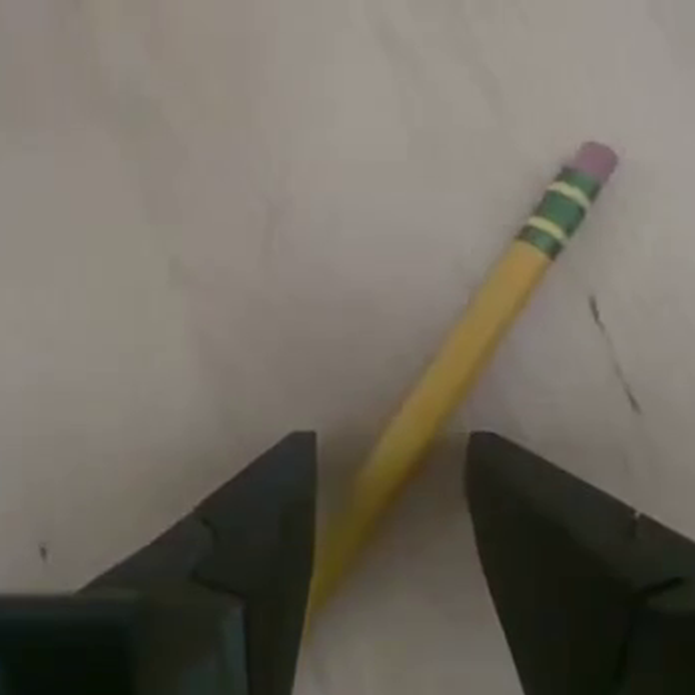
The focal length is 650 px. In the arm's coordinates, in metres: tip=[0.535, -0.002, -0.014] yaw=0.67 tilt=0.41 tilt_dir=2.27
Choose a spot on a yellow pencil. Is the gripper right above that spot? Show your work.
Yellow pencil: pixel (473, 343)
Where the gripper would land: (404, 465)
Gap right in the picture ≈ 0.009 m
Gap up in the picture ≈ 0.020 m
Picture right, in the arm's axes = (cos(yaw), sin(yaw)) = (cos(0.67), sin(0.67)) = (0.784, 0.621)
Picture up, in the arm's axes = (-sin(yaw), cos(yaw)) = (-0.621, 0.784)
Move = gap right × picture right + gap up × picture up = 0.009 × (0.784, 0.621) + 0.020 × (-0.621, 0.784) = (-0.005, 0.021) m
Goal = tip + move = (0.535, -0.002) + (-0.005, 0.021) = (0.530, 0.019) m
Distance to move = √((-0.005)² + 0.021²) = 0.022 m
Lined up (within 0.02 m)? 0.022 ≥ 0.02, so no
